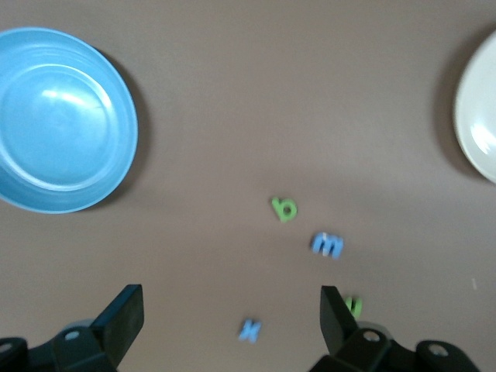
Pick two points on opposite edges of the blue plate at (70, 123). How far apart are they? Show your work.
Physical size: about 19.2 cm
Edge pixels: (68, 35), (68, 211)
Apparent size = 211 - 35 = 176 px
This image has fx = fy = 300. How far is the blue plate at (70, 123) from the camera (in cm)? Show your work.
Distance = focal length * physical size / apparent size = 300 * 19.2 / 176 = 32.7 cm
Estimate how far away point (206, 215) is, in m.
0.378
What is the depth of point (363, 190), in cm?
38.5
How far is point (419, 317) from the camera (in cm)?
42.2
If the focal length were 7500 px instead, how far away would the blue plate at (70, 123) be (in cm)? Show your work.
Distance = focal length * physical size / apparent size = 7500 * 19.2 / 176 = 818.2 cm
